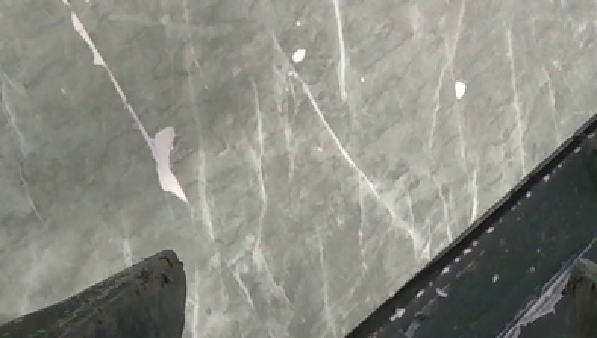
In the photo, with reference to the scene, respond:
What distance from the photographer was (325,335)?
12.89 inches

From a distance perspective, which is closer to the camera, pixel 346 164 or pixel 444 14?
pixel 346 164

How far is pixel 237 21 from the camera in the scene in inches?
12.22

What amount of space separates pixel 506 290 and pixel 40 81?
0.278 meters

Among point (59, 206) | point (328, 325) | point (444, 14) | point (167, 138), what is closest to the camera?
point (59, 206)

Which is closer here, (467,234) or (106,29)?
(106,29)

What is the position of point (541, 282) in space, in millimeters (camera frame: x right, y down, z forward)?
(157, 74, 404)

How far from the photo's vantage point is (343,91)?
0.337 metres

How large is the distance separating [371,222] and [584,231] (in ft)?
0.580

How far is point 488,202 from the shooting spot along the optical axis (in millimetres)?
385

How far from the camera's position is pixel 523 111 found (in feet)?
1.320

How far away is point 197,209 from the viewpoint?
0.979 ft

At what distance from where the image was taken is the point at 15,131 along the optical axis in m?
0.265

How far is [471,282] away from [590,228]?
11.5 centimetres

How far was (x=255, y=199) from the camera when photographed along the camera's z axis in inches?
12.28

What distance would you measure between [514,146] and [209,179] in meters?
0.199

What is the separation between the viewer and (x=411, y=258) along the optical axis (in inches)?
13.98

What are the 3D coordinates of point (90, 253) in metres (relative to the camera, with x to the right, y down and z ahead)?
(-0.082, 0.034, 0.276)

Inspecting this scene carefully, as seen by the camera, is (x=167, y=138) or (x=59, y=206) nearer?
(x=59, y=206)

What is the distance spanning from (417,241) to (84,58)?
0.189 meters

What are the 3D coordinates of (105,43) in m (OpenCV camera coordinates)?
(-0.077, -0.051, 0.282)

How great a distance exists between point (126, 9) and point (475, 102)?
201 millimetres

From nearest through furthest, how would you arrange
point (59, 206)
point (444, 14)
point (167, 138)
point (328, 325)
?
1. point (59, 206)
2. point (167, 138)
3. point (328, 325)
4. point (444, 14)
